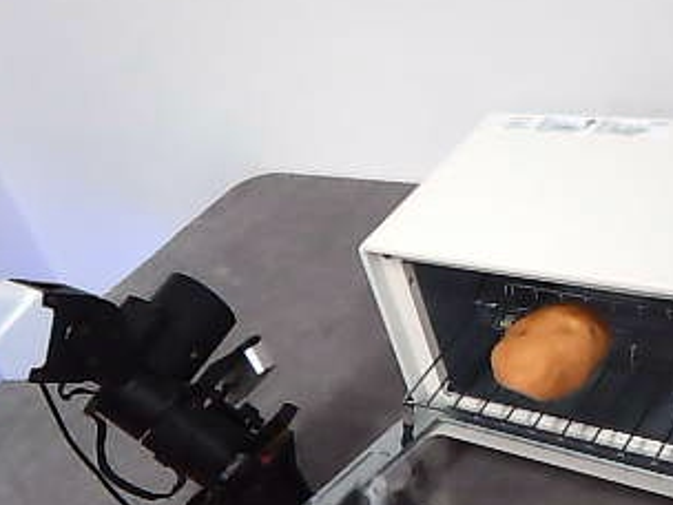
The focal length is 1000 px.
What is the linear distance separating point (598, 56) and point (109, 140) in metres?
0.820

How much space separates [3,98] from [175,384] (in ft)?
3.443

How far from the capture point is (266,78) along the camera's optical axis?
127.7 centimetres

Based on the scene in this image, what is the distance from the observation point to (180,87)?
1.381m

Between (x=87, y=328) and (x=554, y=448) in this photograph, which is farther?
(x=554, y=448)

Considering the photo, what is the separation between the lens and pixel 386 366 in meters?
0.951

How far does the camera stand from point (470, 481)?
31.29 inches

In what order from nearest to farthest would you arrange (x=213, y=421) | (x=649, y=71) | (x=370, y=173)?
(x=213, y=421), (x=649, y=71), (x=370, y=173)

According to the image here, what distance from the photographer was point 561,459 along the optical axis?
74.6 cm

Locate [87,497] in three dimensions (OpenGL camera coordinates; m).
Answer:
(-0.227, -0.224, -0.913)

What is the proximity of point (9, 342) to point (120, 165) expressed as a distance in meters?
0.976

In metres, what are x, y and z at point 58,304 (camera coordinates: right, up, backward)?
(-0.177, -0.034, -0.646)

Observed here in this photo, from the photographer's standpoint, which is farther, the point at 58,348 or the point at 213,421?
the point at 213,421

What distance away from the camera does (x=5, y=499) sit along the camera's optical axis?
94.4cm

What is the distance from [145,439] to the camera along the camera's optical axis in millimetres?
738

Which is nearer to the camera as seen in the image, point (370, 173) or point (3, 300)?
point (3, 300)

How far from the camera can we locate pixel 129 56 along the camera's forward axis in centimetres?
139.9

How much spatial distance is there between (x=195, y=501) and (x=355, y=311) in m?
0.316

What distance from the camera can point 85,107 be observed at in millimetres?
1529

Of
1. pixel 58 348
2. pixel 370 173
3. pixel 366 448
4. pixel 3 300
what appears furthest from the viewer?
pixel 370 173

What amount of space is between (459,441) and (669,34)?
433 millimetres

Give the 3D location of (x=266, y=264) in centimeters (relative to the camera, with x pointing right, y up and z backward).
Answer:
(-8.1, -1.5, -117.3)

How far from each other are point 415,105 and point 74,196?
0.755 meters
